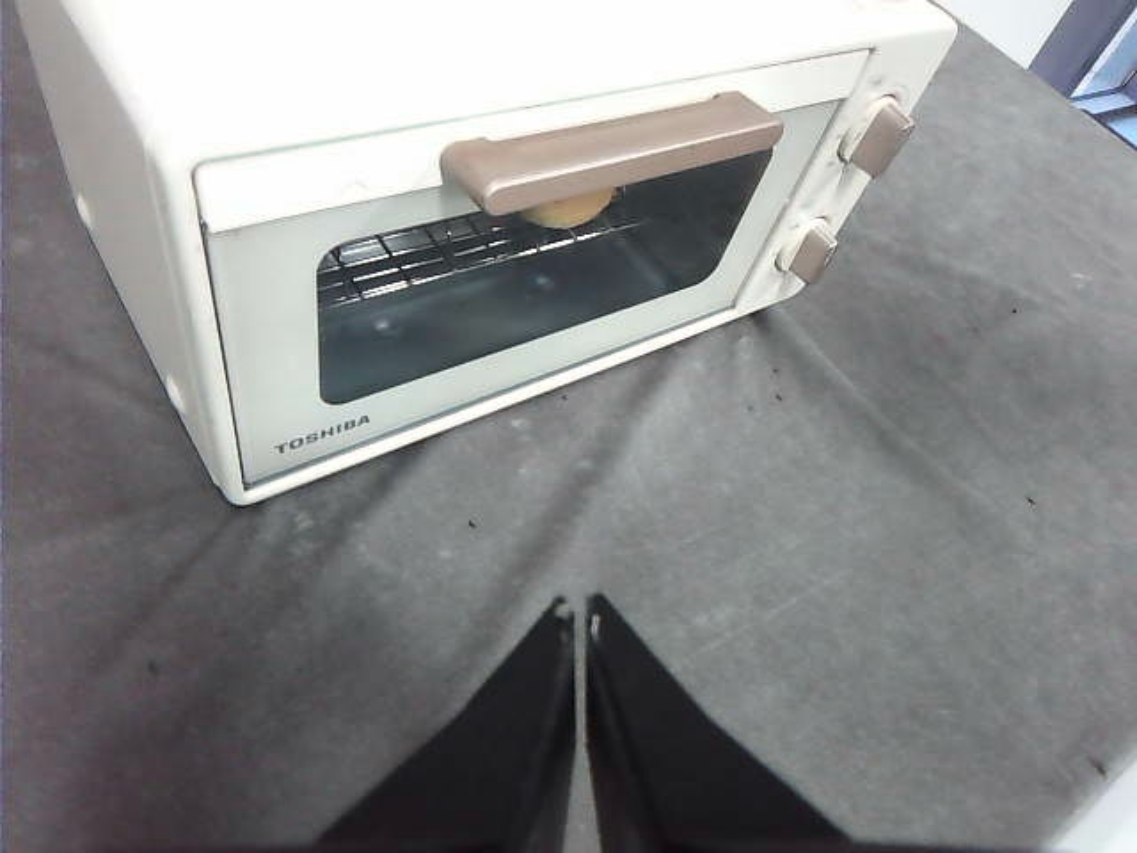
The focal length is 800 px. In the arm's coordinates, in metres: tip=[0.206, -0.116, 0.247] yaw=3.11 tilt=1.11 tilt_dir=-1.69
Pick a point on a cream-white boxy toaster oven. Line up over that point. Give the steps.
Cream-white boxy toaster oven: pixel (381, 223)
Where the gripper would land: below the image
Error right in the image ≈ -0.060 m
Error up in the image ≈ 0.166 m
Image right, in the arm's axes = (cos(yaw), sin(yaw)) = (cos(3.11), sin(3.11)) = (-1.000, 0.032)
Image up, in the arm's axes = (-sin(yaw), cos(yaw)) = (-0.032, -1.000)
Move = error right × image right + error up × image up = -0.060 × (-1.000, 0.032) + 0.166 × (-0.032, -1.000) = (0.055, -0.168) m
Goal = tip + move = (0.206, -0.116) + (0.055, -0.168) = (0.261, -0.284) m
Distance to move = √(0.055² + (-0.168)²) = 0.177 m
Lined up before moving (within 0.02 m)? 0.177 ≥ 0.02, so no
